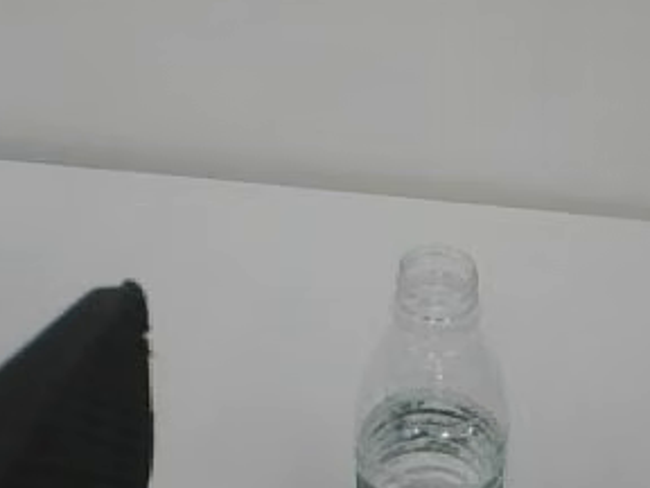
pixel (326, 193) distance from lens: 30.0 in.
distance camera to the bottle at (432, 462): 16.9 in.
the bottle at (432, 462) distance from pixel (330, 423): 6.5 in.
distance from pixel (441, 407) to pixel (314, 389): 7.6 in.
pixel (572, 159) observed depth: 28.2 in.
